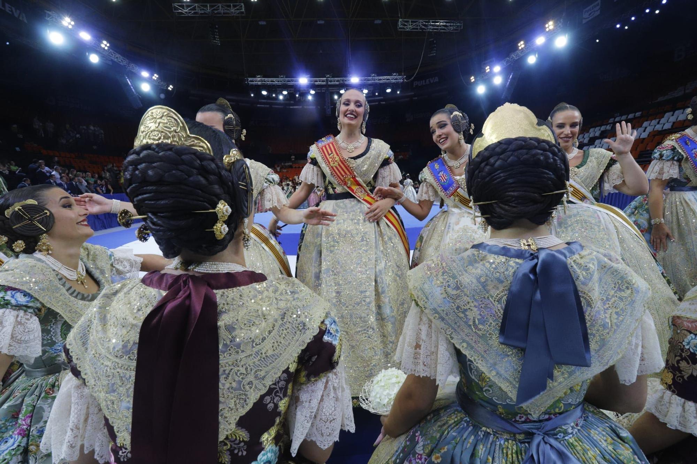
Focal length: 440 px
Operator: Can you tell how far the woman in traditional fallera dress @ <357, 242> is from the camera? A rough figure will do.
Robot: Close to 208 cm.
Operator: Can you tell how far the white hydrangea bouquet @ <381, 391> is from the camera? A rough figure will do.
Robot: Close to 124 cm.
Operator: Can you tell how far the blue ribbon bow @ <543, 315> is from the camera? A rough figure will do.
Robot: Close to 90 cm.
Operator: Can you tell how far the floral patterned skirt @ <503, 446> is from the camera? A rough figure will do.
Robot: Close to 98 cm.
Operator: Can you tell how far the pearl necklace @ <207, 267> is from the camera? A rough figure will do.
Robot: Close to 91 cm.
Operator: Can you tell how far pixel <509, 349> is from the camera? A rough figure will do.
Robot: Close to 94 cm.
